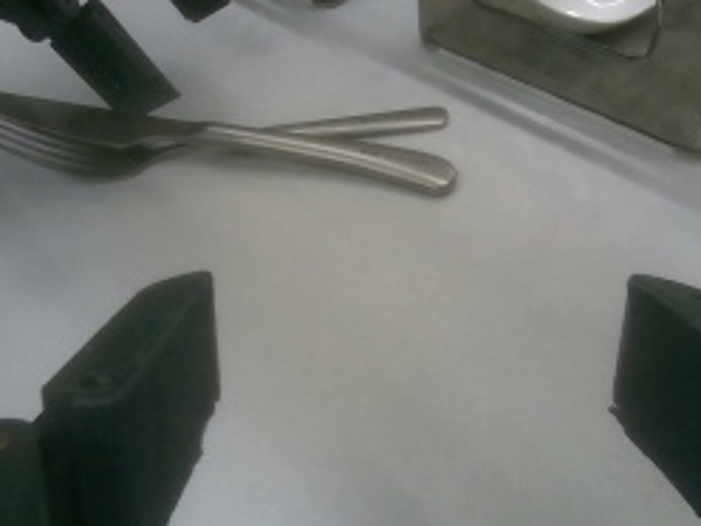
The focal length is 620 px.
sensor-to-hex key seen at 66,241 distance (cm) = not in view
fork position in the image = 66,148
